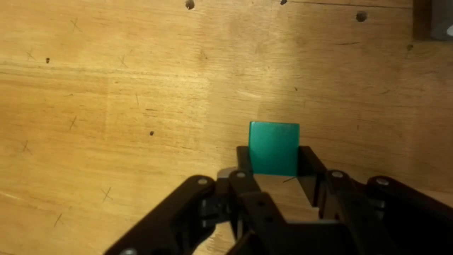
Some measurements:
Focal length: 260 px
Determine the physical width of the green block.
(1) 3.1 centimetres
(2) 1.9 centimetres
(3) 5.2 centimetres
(1) 3.1 centimetres

